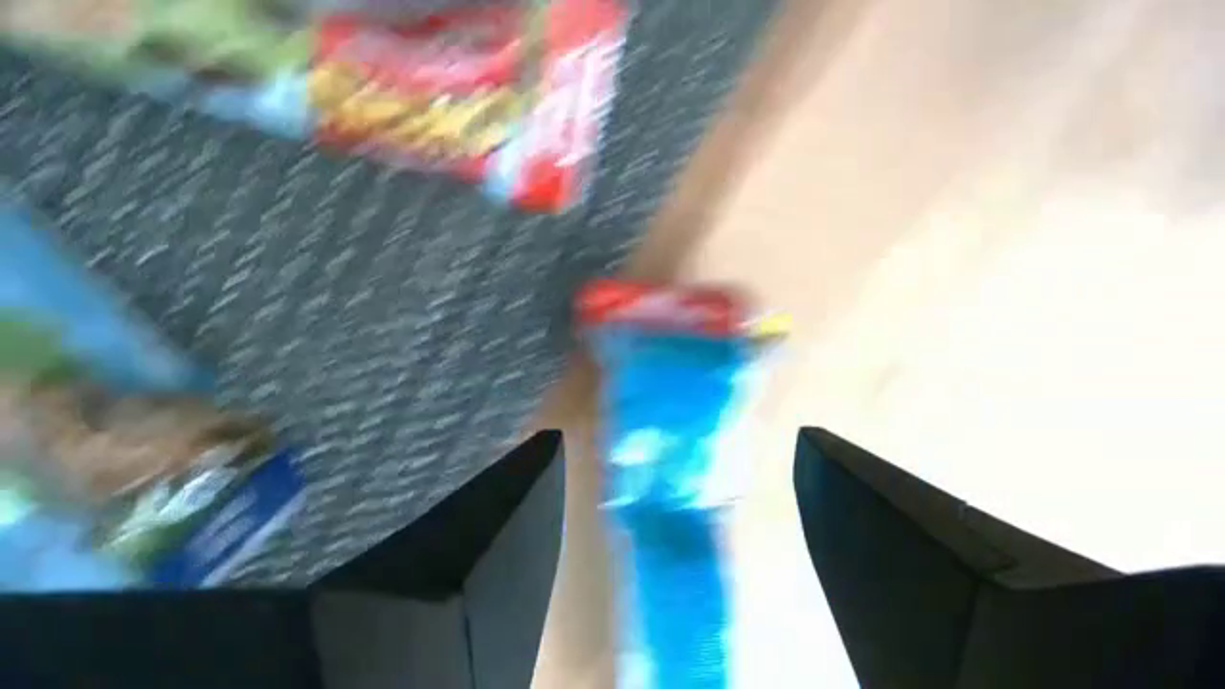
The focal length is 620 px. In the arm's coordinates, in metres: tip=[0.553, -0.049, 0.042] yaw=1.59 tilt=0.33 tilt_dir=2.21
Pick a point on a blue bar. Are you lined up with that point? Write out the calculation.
Blue bar: pixel (668, 481)
Spot straight below the gripper: (647, 419)
Gap right in the picture ~ 0.005 m
Gap up in the picture ~ -0.014 m
Picture right, in the arm's axes = (cos(yaw), sin(yaw)) = (cos(1.59), sin(1.59)) = (-0.019, 1.000)
Picture up, in the arm's axes = (-sin(yaw), cos(yaw)) = (-1.000, -0.019)
Move = gap right * picture right + gap up * picture up = 0.005 * (-0.019, 1.000) + (-0.014) * (-1.000, -0.019) = (0.014, 0.005) m
New position = tip + move = (0.553, -0.049) + (0.014, 0.005) = (0.567, -0.044) m
Length of the move = sqrt(0.014**2 + 0.005**2) = 0.015 m
Lined up (within 0.02 m)? 0.015 < 0.02, so yes
